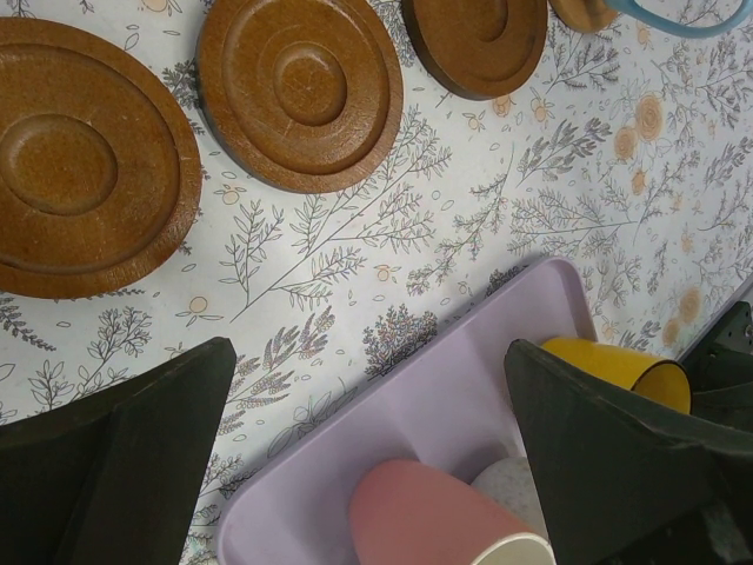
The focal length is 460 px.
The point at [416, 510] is 6.0 cm above the tabletop.
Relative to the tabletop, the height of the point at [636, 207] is 0.0 cm.
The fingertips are 11.1 cm off the tabletop.
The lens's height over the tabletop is 23.8 cm.
